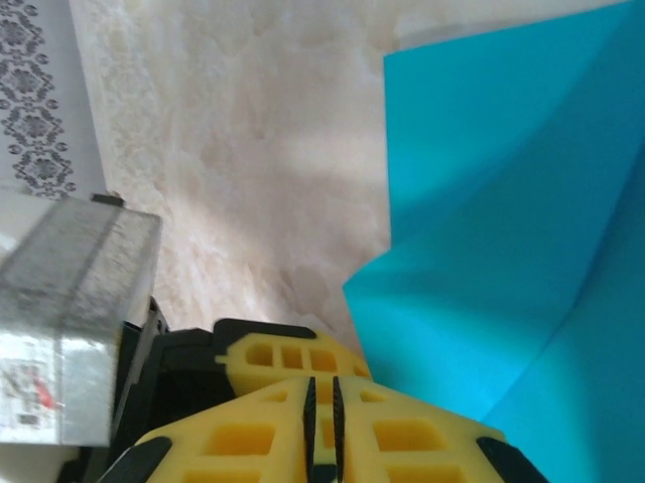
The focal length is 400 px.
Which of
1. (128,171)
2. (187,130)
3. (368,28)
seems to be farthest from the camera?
(128,171)

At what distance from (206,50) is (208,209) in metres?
0.097

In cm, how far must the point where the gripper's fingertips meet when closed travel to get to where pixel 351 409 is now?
2.2

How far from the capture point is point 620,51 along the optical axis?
7.3 centimetres

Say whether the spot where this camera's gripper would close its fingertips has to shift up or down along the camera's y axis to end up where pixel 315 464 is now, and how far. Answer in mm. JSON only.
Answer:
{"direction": "down", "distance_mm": 27}

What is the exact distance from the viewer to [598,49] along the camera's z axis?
0.076 m

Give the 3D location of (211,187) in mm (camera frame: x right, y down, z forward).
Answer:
(-71, -37, 251)

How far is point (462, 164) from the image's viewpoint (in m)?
0.105

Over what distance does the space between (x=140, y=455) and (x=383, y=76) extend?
0.114 m

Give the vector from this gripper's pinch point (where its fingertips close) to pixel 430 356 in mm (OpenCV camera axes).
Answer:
(33, -1, 28)

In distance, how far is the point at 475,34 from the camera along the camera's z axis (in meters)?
0.095

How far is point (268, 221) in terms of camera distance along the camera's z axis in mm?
200

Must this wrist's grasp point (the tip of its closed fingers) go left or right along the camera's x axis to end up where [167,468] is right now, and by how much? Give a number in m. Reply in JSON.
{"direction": "left", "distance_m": 0.023}

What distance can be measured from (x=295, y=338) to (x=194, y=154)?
6.55 inches

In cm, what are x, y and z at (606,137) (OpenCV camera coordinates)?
(5.6, -2.2, 7.8)

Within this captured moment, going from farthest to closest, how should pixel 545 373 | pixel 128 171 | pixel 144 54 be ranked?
pixel 128 171 → pixel 144 54 → pixel 545 373

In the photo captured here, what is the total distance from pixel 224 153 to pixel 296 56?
0.088m

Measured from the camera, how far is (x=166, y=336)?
14.0 centimetres

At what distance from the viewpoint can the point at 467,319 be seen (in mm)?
110

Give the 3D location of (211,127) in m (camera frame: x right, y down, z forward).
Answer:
(-0.066, -0.070, 0.232)

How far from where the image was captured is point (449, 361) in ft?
0.385

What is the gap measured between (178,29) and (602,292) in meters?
0.258

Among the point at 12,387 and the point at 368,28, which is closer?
the point at 12,387

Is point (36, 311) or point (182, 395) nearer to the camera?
point (36, 311)

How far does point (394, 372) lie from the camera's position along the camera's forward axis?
0.437ft

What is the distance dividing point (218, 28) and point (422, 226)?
0.511ft
